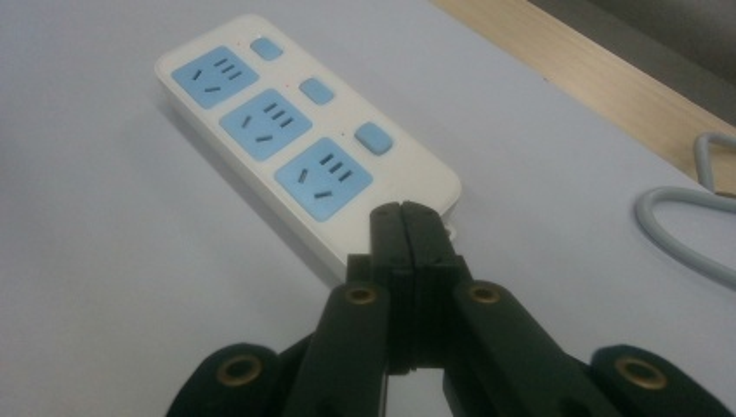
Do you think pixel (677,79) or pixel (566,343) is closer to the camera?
pixel (566,343)
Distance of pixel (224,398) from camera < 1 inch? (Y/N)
N
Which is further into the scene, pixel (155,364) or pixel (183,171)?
pixel (183,171)
